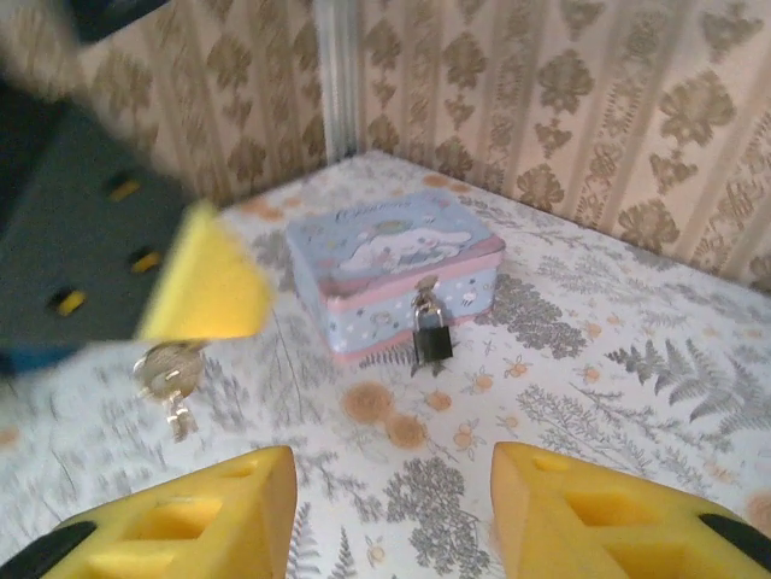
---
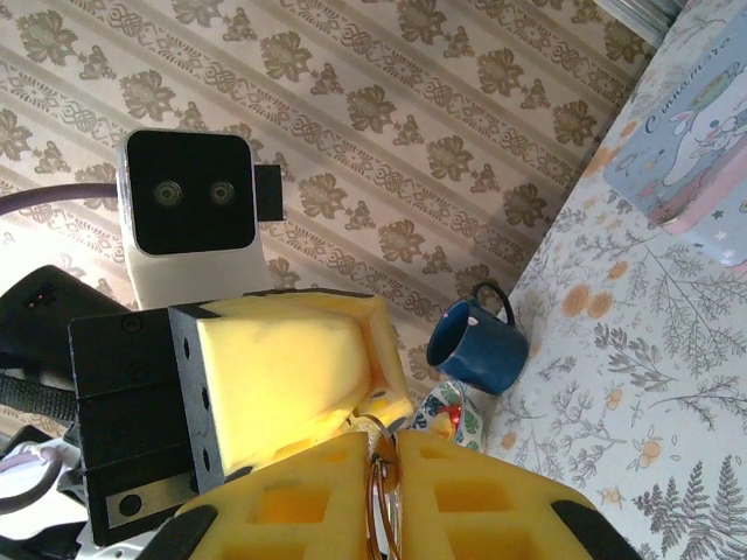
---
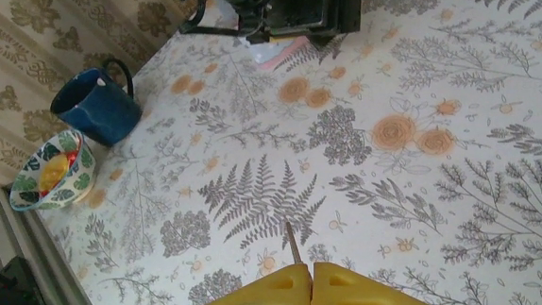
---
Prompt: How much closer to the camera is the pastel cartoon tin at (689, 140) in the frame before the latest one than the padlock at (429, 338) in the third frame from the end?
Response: 3 inches.

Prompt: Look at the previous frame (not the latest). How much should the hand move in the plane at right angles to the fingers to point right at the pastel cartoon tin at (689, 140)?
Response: Right 9 inches, then up 1 inch.

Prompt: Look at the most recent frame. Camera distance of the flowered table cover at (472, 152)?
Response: 12 inches.

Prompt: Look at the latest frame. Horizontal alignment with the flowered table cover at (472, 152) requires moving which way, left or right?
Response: Right.

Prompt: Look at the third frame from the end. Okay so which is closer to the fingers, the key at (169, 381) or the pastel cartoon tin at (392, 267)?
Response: The key.

